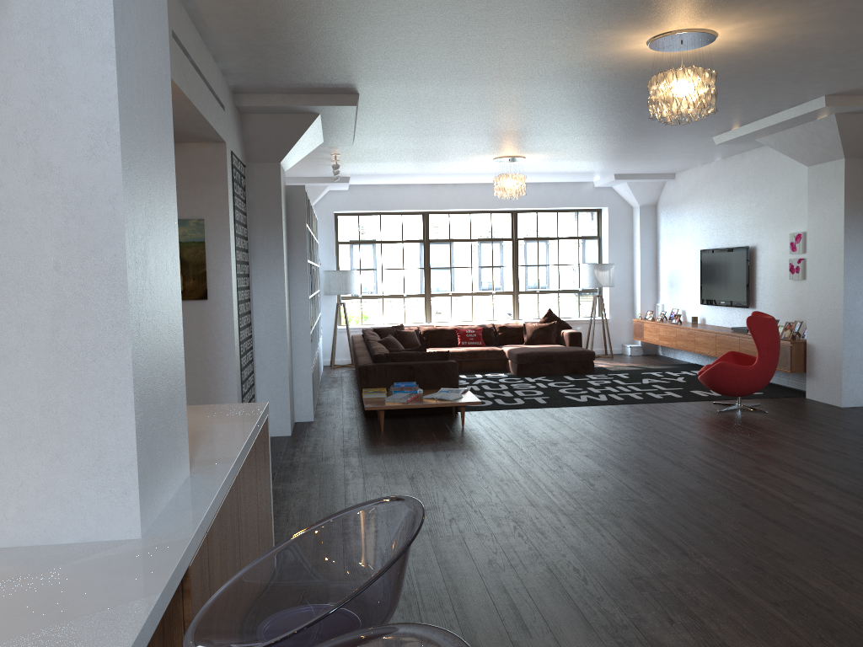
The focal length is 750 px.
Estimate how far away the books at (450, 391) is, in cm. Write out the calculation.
Endpoints: (438, 391), (467, 391)
Real size ≈ 29.8 cm
Size in the image = 467 - 438 = 29 px
Distance from the camera = focal length × real size / size in the image = 750 × 29.8 / 29 = 770.7 cm
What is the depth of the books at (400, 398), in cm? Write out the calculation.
Endpoints: (385, 398), (419, 398)
Real size ≈ 33.4 cm
Size in the image = 419 - 385 = 34 px
Distance from the camera = focal length × real size / size in the image = 750 × 33.4 / 34 = 736.8 cm
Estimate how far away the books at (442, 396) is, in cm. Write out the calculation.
Endpoints: (423, 395), (462, 398)
Real size ≈ 38.2 cm
Size in the image = √((462 - 423)² + (398 - 395)²) = 39 px
Distance from the camera = focal length × real size / size in the image = 750 × 38.2 / 39 = 734.6 cm
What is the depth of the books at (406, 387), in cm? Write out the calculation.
Endpoints: (390, 387), (418, 386)
Real size ≈ 28.7 cm
Size in the image = √((418 - 390)² + (387 - 386)²) = 28 px
Distance from the camera = focal length × real size / size in the image = 750 × 28.7 / 28 = 768.8 cm
